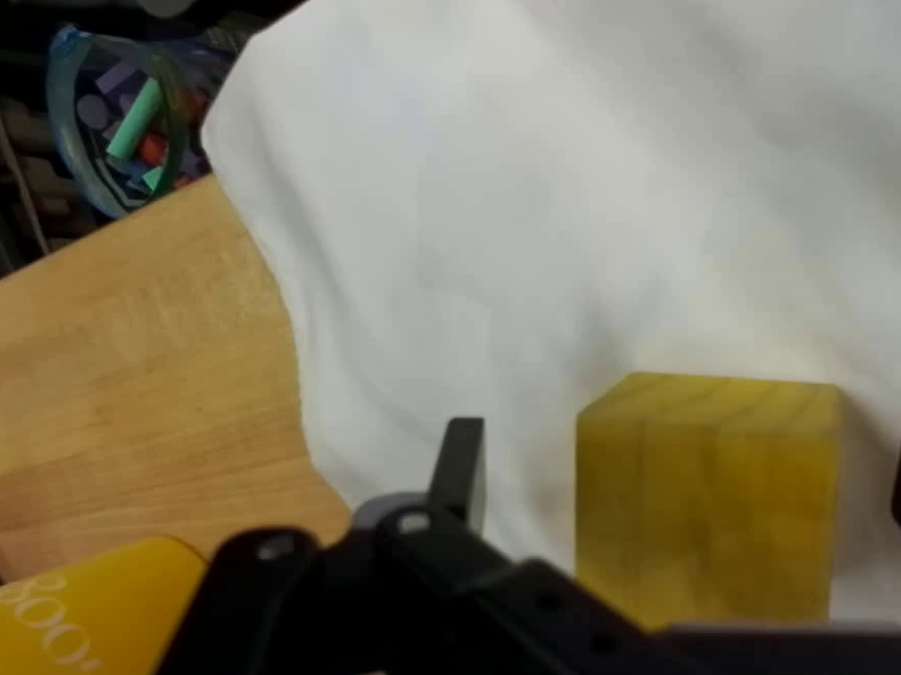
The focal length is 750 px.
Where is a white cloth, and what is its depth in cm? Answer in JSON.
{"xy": [856, 193], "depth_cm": 16.8}
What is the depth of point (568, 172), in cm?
19.3
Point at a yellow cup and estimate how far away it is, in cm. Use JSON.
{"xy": [29, 661], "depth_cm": 22.3}
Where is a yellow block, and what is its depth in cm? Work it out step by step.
Location: (705, 450)
Endpoints: (577, 496), (834, 511)
Apparent size = sqrt((834 - 577)^2 + (511 - 496)^2) = 257 px
True size: about 5.0 cm
Distance from the camera = focal length * true size / apparent size = 750 * 5.0 / 257 = 14.6 cm
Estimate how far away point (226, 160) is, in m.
0.22
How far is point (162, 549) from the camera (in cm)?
28.5
